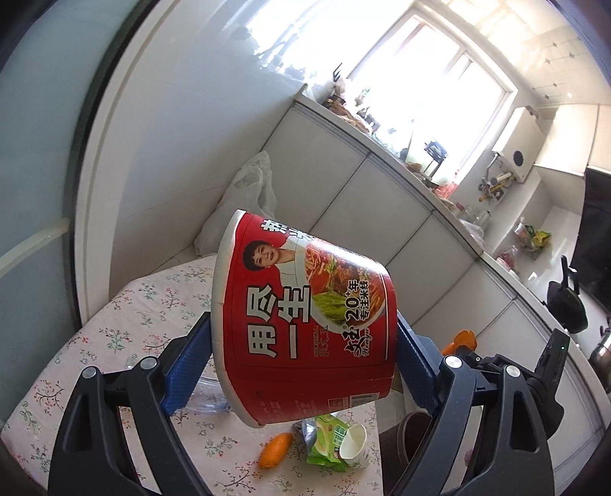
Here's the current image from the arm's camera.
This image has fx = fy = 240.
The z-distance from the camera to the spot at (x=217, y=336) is 8.9 centimeters.
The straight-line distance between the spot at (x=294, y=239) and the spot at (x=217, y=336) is 5.8 centimeters.
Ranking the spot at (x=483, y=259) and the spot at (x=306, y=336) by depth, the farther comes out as the spot at (x=483, y=259).
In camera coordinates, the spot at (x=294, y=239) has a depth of 11.4 centimeters.
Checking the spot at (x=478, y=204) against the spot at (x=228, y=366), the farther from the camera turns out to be the spot at (x=478, y=204).
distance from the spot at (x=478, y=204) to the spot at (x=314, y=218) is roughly 135.4 centimeters
